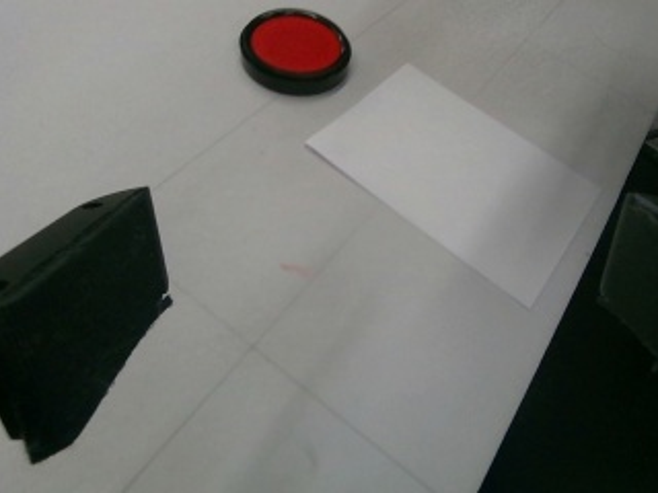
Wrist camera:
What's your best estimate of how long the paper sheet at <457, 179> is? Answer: 14.8 centimetres
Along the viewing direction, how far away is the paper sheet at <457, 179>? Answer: 25.7 centimetres
